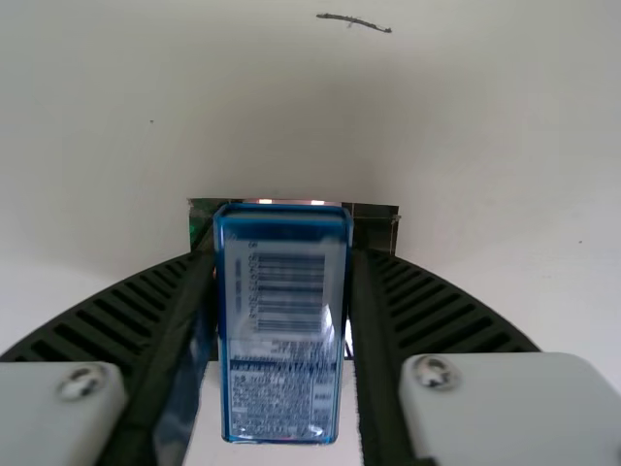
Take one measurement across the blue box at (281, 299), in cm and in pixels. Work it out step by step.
Physical size ≈ 7.6 cm
Opposite edges: (279, 441), (283, 204)
Apparent size = √((283 − 279)² + (441 − 204)²) = 237 px
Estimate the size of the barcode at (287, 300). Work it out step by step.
Physical size ≈ 2.4 cm
Opposite edges: (286, 332), (289, 253)
Apparent size = √((289 − 286)² + (332 − 253)²) = 79 px
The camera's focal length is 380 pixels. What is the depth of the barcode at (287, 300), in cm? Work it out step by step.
Distance from the camera = focal length × physical size ÷ apparent size = 380 × 2.4 ÷ 79 = 11.5 cm
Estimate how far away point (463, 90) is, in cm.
12.0
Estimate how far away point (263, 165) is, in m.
0.122
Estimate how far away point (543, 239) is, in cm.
13.5
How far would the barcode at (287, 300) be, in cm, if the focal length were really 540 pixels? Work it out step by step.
Distance from the camera = focal length × physical size ÷ apparent size = 540 × 2.4 ÷ 79 = 16.4 cm
